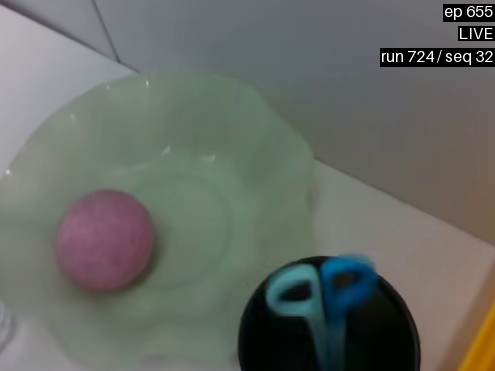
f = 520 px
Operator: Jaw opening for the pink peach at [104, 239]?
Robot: Close to 64 mm.
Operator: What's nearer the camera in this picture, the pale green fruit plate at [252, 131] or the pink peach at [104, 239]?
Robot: The pink peach sits closer.
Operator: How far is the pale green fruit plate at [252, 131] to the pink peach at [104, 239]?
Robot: 129 mm
